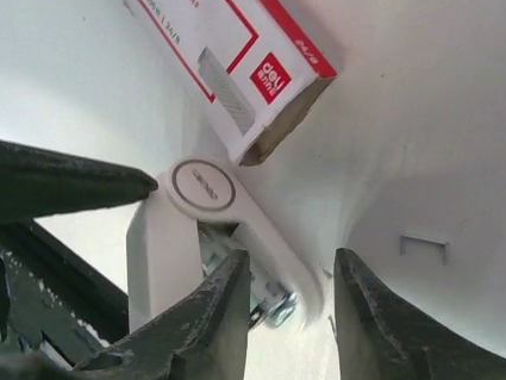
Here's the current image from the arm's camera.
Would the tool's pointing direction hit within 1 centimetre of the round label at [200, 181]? no
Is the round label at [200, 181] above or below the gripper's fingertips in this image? above
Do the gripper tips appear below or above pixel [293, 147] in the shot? below
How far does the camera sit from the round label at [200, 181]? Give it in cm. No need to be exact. 16 centimetres
